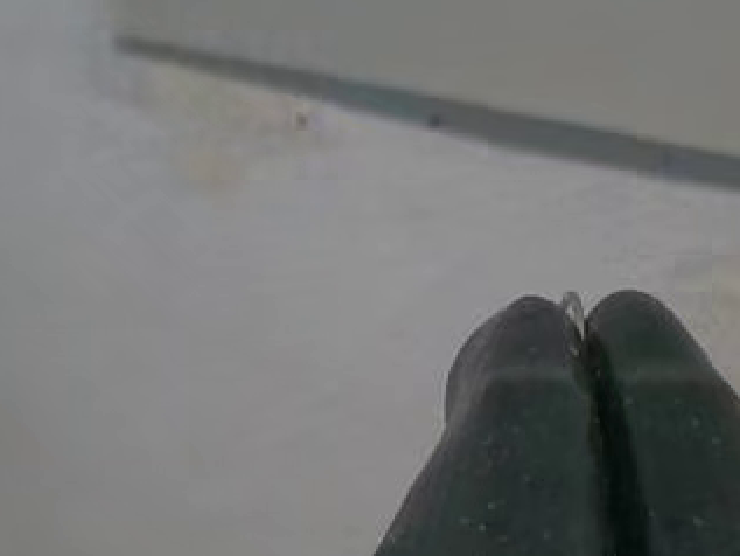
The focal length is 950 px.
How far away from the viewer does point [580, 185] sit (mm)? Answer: 294
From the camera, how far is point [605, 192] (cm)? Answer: 29.0
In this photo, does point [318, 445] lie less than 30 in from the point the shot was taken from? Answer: yep
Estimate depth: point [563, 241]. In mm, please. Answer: 303
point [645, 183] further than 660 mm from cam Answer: nope
